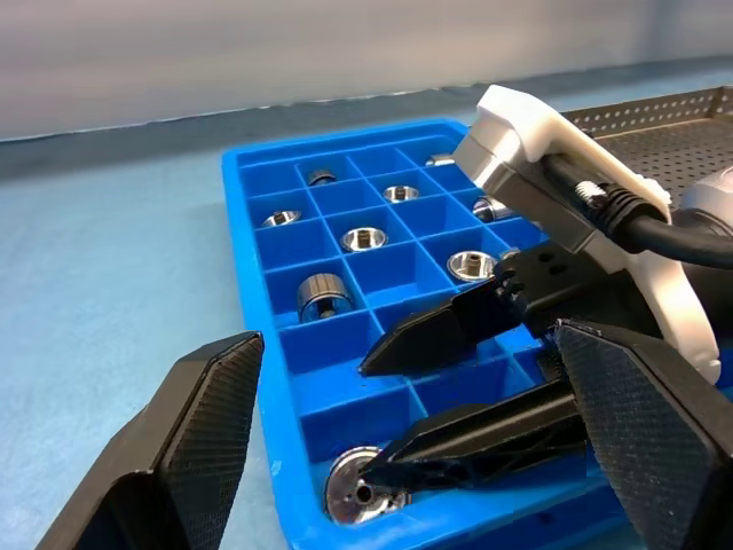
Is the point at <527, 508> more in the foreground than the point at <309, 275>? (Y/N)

Y

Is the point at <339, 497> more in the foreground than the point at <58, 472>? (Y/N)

Y

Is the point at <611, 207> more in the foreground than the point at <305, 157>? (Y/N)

Y

